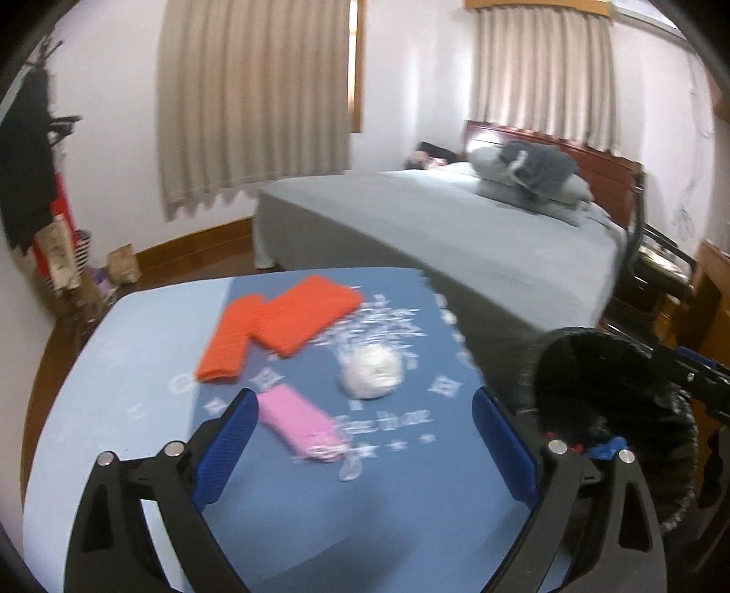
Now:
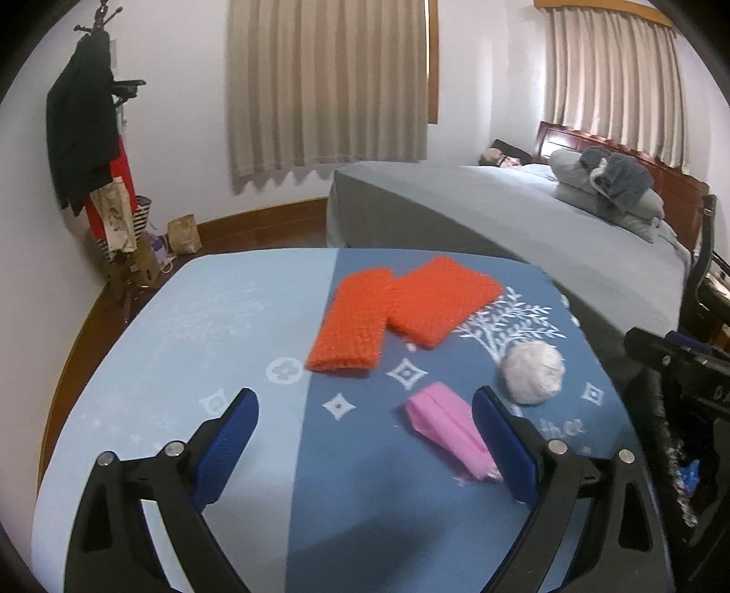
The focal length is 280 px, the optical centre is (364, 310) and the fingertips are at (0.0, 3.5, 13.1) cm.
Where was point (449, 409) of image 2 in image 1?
[284, 404]
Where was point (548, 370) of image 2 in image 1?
[374, 368]
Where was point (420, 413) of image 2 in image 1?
[266, 408]
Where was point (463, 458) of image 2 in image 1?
[292, 442]
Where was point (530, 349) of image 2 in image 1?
[361, 352]
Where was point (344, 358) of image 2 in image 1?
[216, 370]
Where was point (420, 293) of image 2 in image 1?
[285, 311]
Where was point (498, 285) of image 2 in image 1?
[361, 296]
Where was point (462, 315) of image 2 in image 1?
[318, 326]
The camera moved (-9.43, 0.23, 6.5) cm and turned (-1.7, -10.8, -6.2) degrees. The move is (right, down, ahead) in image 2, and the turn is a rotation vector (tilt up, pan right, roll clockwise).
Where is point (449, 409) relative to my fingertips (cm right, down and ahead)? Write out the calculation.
Match in image 1: (284, 404)
Lens distortion: too large to triangulate
Depth by eye ≈ 18.1 cm
Right of the camera ≈ 5.9 cm
Down from the camera ≈ 6.9 cm
From the fingertips = (right, down, depth) - fingertips = (5.9, 6.9, 18.1) - (0.0, 3.5, 13.1) = (5.9, 3.4, 5.0) cm
Between the fingers? no
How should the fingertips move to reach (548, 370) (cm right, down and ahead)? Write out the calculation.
Match in image 1: (374, 368)
Lens distortion: too large to triangulate
Depth by eye ≈ 18.4 cm
Right of the camera ≈ 14.6 cm
Down from the camera ≈ 4.7 cm
From the fingertips = (right, down, depth) - fingertips = (14.6, 4.7, 18.4) - (0.0, 3.5, 13.1) = (14.6, 1.2, 5.3) cm
Between the fingers? no
